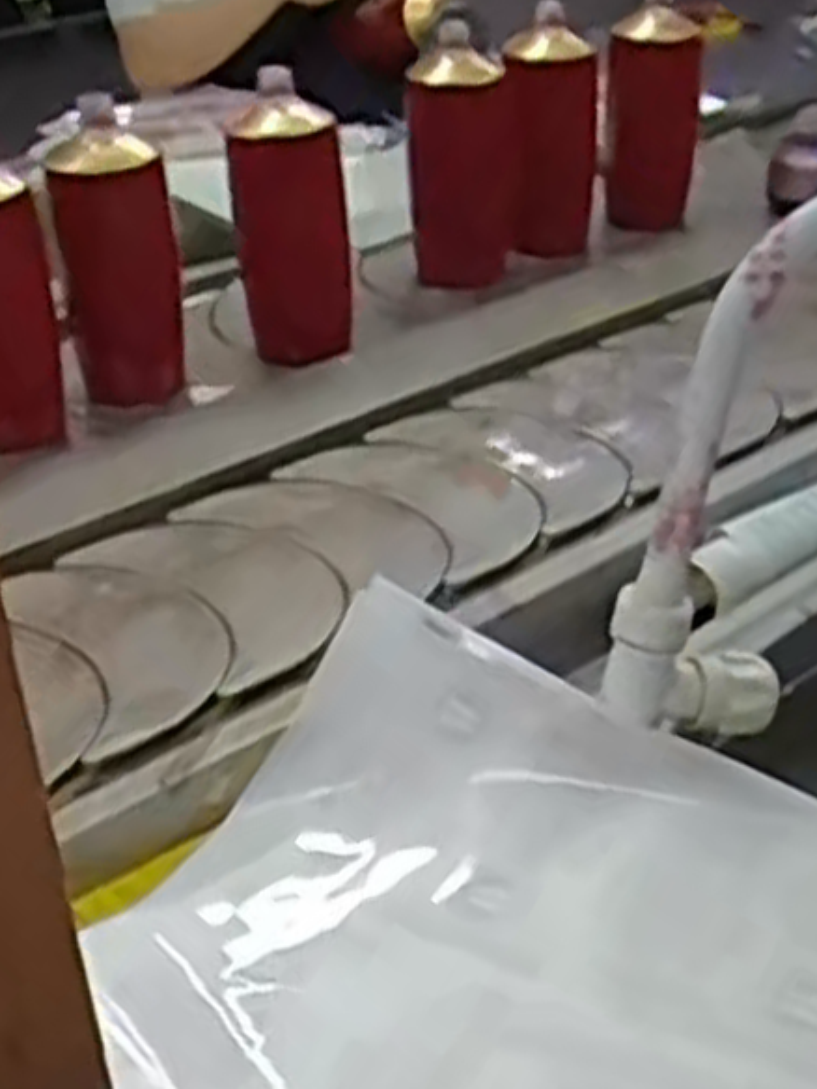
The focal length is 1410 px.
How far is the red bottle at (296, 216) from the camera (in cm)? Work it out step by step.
Edges: (271, 64), (310, 364)
Physical size ≈ 22.4 cm
Size in the image = √((310 − 271)² + (364 − 64)²) = 303 px
Depth = focal length × physical size ÷ size in the image = 1410 × 22.4 ÷ 303 = 104.2 cm
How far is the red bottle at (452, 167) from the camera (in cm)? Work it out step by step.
Edges: (447, 13), (461, 288)
Physical size ≈ 23.4 cm
Size in the image = √((461 − 447)² + (288 − 13)²) = 275 px
Depth = focal length × physical size ÷ size in the image = 1410 × 23.4 ÷ 275 = 120.0 cm
